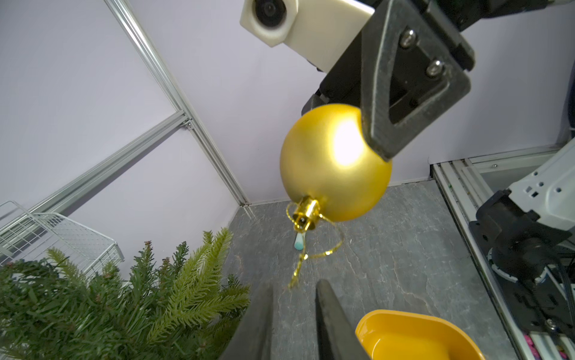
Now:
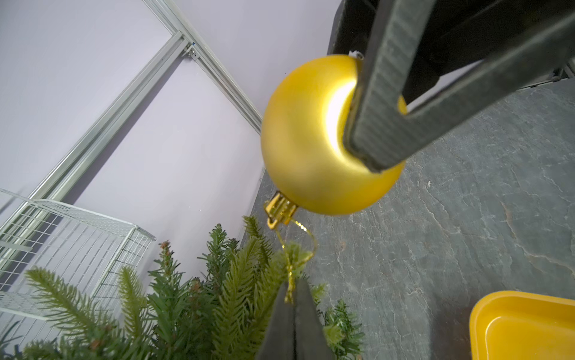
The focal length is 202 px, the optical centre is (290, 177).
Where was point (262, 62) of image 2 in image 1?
[241, 139]
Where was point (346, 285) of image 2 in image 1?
[281, 323]
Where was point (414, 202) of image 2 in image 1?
[339, 254]
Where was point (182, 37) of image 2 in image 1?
[184, 114]
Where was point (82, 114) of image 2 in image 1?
[92, 156]
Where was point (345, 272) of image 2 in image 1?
[282, 312]
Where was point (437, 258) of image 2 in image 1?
[349, 297]
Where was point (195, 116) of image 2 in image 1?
[179, 170]
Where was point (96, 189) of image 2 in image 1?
[81, 215]
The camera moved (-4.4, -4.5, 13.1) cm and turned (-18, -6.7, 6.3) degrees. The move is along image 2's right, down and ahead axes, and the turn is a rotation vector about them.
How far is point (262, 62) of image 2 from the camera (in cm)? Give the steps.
Match in image 1: (241, 139)
Lens distortion: small, but non-square pixels can throw off triangulation
Estimated depth ≈ 55.1 cm
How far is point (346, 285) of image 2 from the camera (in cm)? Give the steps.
Match in image 1: (281, 323)
Lens distortion: small, but non-square pixels can throw off triangulation
Estimated depth ≈ 37.9 cm
